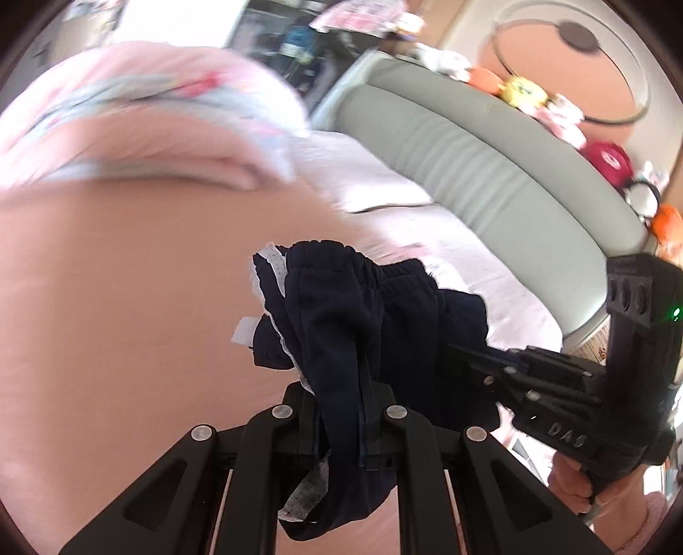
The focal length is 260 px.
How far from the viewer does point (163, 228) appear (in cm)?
35.2

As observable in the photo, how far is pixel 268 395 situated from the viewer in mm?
269

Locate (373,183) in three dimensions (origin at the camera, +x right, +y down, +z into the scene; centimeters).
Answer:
(9.7, -31.1, 69.6)

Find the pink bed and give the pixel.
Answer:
(106, 308)

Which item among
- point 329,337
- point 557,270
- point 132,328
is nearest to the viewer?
point 329,337

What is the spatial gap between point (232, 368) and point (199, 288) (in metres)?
0.122

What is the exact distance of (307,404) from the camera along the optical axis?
0.091 metres

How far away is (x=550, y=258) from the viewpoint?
2.054 ft

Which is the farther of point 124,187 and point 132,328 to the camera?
point 124,187

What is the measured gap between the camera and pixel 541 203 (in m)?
0.621

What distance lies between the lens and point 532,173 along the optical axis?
0.624 m

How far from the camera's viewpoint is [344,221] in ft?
1.942

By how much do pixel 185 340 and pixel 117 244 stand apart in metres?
0.207

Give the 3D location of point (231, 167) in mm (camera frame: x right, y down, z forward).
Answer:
(-230, -268, 483)

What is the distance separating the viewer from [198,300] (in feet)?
1.006

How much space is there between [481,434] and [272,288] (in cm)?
10.5

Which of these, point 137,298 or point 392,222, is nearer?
point 137,298

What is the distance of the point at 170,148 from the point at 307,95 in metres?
1.684

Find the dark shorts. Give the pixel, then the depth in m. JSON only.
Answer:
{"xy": [350, 324], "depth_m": 0.106}
